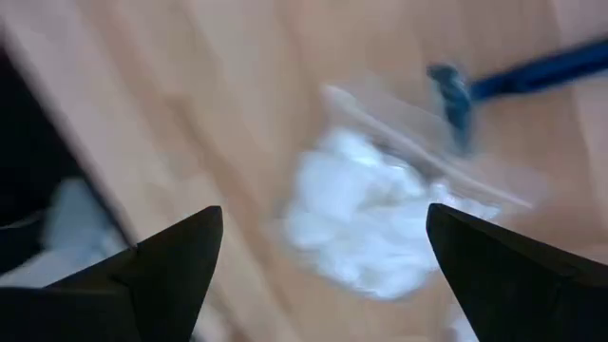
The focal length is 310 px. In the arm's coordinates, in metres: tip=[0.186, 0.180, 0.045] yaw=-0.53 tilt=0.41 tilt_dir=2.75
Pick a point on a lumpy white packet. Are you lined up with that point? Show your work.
Lumpy white packet: at (366, 214)
Going straight down, the gripper lands at: (353, 187)
Error right in the picture ≈ 0.007 m
Error up in the picture ≈ -0.011 m
Picture right, in the arm's axes = (cos(yaw), sin(yaw)) = (cos(-0.53), sin(-0.53)) = (0.863, -0.506)
Picture up, in the arm's axes = (-sin(yaw), cos(yaw)) = (0.506, 0.863)
Move = error right · picture right + error up · picture up = 0.007 · (0.863, -0.506) + (-0.011) · (0.506, 0.863) = (0.000, -0.013) m
New position = tip + move = (0.186, 0.180) + (0.000, -0.013) = (0.186, 0.167) m
Length of the move = √(0.000² + (-0.013)²) = 0.013 m
Lined up (within 0.02 m)? 0.013 < 0.02, so yes
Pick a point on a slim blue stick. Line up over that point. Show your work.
Slim blue stick: at (514, 73)
Going straight down, the gripper lands at: (353, 187)
Error right in the picture ≈ 0.052 m
Error up in the picture ≈ 0.048 m
Picture right, in the arm's axes = (cos(yaw), sin(yaw)) = (cos(-0.53), sin(-0.53)) = (0.863, -0.506)
Picture up, in the arm's axes = (-sin(yaw), cos(yaw)) = (0.506, 0.863)
Move = error right · picture right + error up · picture up = 0.052 · (0.863, -0.506) + 0.048 · (0.506, 0.863) = (0.069, 0.015) m
New position = tip + move = (0.186, 0.180) + (0.069, 0.015) = (0.255, 0.195) m
Length of the move = √(0.069² + 0.015²) = 0.071 m
Lined up before the move (within 0.02 m)? 0.071 ≥ 0.02, so no
